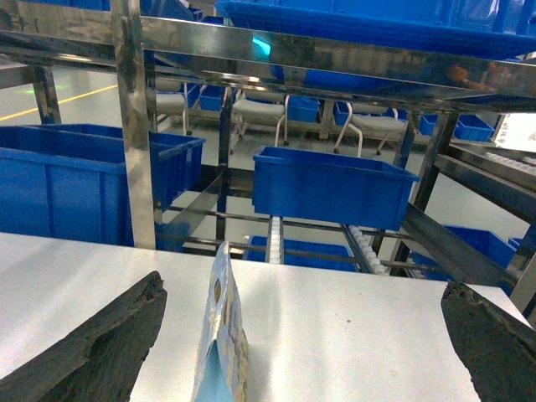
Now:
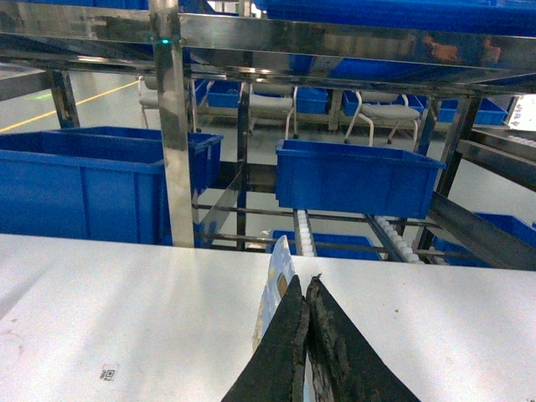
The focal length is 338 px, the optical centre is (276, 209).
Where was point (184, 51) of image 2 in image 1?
[146, 54]
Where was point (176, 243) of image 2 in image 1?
[137, 244]
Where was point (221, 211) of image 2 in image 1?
[195, 214]
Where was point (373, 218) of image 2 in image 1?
[347, 227]
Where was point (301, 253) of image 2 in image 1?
[268, 260]
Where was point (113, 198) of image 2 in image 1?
[78, 197]
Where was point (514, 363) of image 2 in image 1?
[456, 377]
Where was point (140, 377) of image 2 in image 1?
hidden
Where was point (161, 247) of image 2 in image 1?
[120, 247]
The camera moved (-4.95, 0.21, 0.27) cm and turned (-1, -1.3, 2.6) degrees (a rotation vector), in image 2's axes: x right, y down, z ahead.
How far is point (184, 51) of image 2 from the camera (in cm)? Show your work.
In image 1: (146, 54)
Lens distortion: small
Corrected for the turn = (146, 54) rotated by (1, 1.3, -2.6) degrees = (147, 54)
Parallax in x = 147 − 184 = -37 px
Pixels from centre = 147 − 276 = -129 px
Depth = (focal length × move right − pixels from centre × move ahead) ÷ parallax = (338 × (-4.95) − (-129) × 0.27) ÷ (-37) = (-1673.1 − (-34.83)) ÷ (-37) = -1638.27 ÷ (-37) = 44.3 cm
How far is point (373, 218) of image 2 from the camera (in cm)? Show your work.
In image 1: (347, 227)
Lens distortion: small
Corrected for the turn = (347, 227) rotated by (1, 1.3, -2.6) degrees = (356, 218)
Parallax in x = 356 − 373 = -17 px
Pixels from centre = 356 − 276 = 80 px
Depth = (focal length × move right − pixels from centre × move ahead) ÷ parallax = (338 × (-4.95) − 80 × 0.27) ÷ (-17) = (-1673.1 − 21.6) ÷ (-17) = -1694.7 ÷ (-17) = 99.7 cm
